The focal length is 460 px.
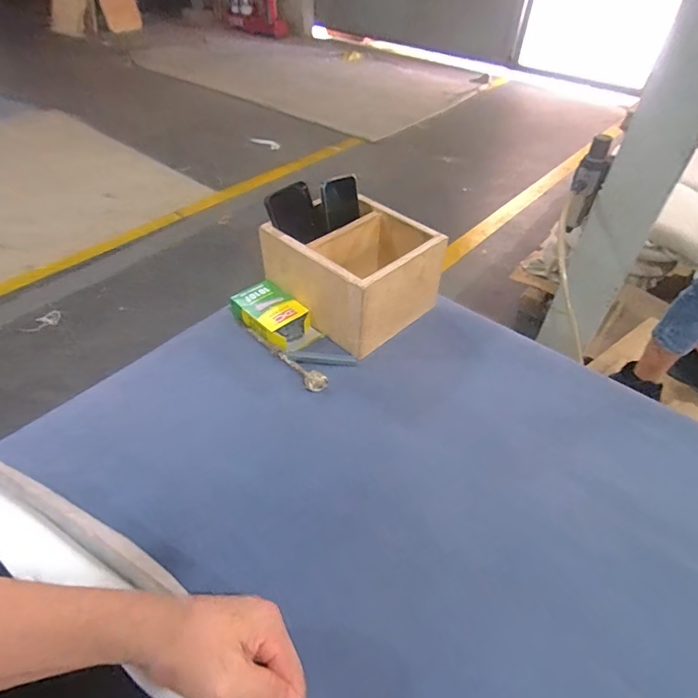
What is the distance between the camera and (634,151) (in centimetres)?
92.4

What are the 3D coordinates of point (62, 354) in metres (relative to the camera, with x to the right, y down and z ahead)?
(-1.130, 0.022, 1.806)

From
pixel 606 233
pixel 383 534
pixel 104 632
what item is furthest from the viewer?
pixel 606 233

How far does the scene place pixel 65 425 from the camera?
1.886ft

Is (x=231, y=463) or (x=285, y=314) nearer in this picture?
(x=231, y=463)

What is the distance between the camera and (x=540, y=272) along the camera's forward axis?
1956 mm

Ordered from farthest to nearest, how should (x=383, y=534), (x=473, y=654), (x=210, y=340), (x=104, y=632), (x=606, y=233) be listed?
1. (x=606, y=233)
2. (x=210, y=340)
3. (x=383, y=534)
4. (x=473, y=654)
5. (x=104, y=632)

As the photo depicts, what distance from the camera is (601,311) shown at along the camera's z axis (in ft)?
3.809

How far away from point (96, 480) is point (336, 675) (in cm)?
32.0

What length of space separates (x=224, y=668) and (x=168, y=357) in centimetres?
44.5

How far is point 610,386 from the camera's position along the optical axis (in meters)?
0.638

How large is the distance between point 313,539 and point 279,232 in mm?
425

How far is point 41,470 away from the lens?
51.9 cm

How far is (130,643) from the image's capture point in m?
0.304

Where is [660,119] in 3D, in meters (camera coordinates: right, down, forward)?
(0.594, -0.437, 0.872)

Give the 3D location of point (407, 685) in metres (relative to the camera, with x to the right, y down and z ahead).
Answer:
(0.052, 0.301, 0.408)

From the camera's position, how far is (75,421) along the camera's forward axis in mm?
579

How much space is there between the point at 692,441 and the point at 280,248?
607mm

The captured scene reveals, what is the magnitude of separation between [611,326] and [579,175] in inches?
30.69

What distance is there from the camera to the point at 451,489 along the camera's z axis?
526 mm

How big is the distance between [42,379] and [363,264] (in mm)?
1568

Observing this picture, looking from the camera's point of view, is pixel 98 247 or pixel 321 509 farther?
pixel 98 247

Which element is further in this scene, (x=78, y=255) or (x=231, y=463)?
(x=78, y=255)
